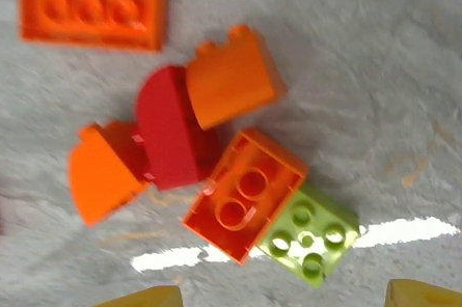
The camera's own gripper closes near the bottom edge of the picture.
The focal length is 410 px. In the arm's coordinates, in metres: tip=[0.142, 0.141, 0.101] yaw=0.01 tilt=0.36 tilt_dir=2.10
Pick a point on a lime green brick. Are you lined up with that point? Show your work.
Lime green brick: at (316, 230)
Where the gripper would land: (315, 212)
Error right in the image ≈ 0.000 m
Error up in the image ≈ -0.008 m
Image right, in the arm's axes = (cos(yaw), sin(yaw)) = (cos(0.01), sin(0.01)) = (1.000, 0.010)
Image up, in the arm's axes = (-sin(yaw), cos(yaw)) = (-0.010, 1.000)
Move = error right × image right + error up × image up = 0.000 × (1.000, 0.010) + (-0.008) × (-0.010, 1.000) = (0.000, -0.008) m
Goal = tip + move = (0.142, 0.141) + (0.000, -0.008) = (0.142, 0.133) m
Length of the move = √(0.000² + (-0.008)²) = 0.008 m
Lined up (within 0.02 m)? 0.008 < 0.02, so yes
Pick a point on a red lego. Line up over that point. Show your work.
Red lego: at (182, 152)
Where the gripper would land: (315, 212)
Error right in the image ≈ -0.050 m
Error up in the image ≈ 0.026 m
Image right, in the arm's axes = (cos(yaw), sin(yaw)) = (cos(0.01), sin(0.01)) = (1.000, 0.010)
Image up, in the arm's axes = (-sin(yaw), cos(yaw)) = (-0.010, 1.000)
Move = error right × image right + error up × image up = -0.050 × (1.000, 0.010) + 0.026 × (-0.010, 1.000) = (-0.050, 0.025) m
Goal = tip + move = (0.142, 0.141) + (-0.050, 0.025) = (0.092, 0.166) m
Length of the move = √((-0.050)² + 0.025²) = 0.056 m
Already lined up (within 0.02 m)? 0.056 ≥ 0.02, so no
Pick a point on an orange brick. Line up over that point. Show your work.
Orange brick: at (106, 8)
Where the gripper would land: (315, 212)
Error right in the image ≈ -0.089 m
Error up in the image ≈ 0.086 m
Image right, in the arm's axes = (cos(yaw), sin(yaw)) = (cos(0.01), sin(0.01)) = (1.000, 0.010)
Image up, in the arm's axes = (-sin(yaw), cos(yaw)) = (-0.010, 1.000)
Move = error right × image right + error up × image up = -0.089 × (1.000, 0.010) + 0.086 × (-0.010, 1.000) = (-0.090, 0.085) m
Goal = tip + move = (0.142, 0.141) + (-0.090, 0.085) = (0.052, 0.226) m
Length of the move = √((-0.090)² + 0.085²) = 0.124 m
Already lined up (within 0.02 m)? 0.124 ≥ 0.02, so no
